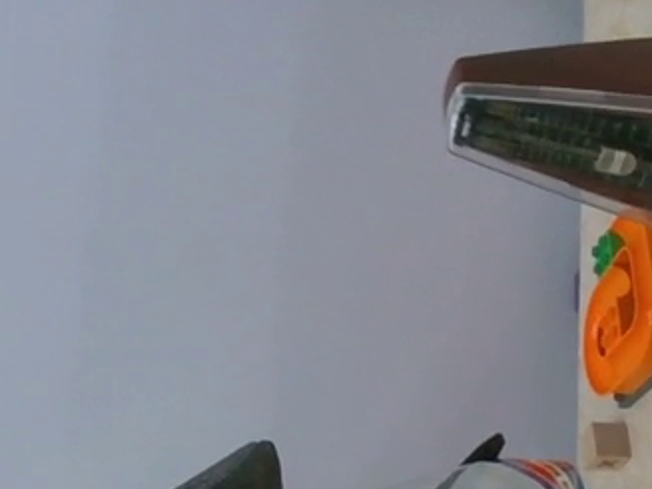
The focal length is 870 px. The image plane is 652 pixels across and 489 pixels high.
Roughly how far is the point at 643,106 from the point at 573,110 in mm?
35

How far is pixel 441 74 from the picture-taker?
0.903 metres

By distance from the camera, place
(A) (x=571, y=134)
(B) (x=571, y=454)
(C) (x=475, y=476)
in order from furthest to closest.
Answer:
1. (B) (x=571, y=454)
2. (A) (x=571, y=134)
3. (C) (x=475, y=476)

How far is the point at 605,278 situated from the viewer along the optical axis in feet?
2.161

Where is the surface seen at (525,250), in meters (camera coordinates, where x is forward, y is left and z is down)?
(0.865, -0.204, 0.005)

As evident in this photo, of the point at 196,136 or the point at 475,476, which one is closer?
the point at 475,476

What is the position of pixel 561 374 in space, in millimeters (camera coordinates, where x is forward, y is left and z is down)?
(836, -236, 129)

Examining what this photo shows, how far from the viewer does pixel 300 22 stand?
906 millimetres

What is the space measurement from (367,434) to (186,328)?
0.630 ft

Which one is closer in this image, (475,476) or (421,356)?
(475,476)

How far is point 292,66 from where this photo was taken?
0.895 metres

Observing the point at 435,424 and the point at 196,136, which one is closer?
the point at 435,424

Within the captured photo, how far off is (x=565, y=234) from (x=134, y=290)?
420 mm

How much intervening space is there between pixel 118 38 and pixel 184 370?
31.9 centimetres

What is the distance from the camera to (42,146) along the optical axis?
861 mm

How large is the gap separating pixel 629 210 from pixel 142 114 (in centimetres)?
54.1

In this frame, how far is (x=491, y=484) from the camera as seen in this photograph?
0.862 ft

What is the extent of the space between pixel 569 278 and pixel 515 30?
0.270 m

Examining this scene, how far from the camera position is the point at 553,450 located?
815mm

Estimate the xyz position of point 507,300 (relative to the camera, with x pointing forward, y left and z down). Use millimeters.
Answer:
(851, -182, 55)

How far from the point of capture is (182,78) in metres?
0.884

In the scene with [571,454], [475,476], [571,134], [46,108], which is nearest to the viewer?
[475,476]

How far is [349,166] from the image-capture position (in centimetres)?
87.4
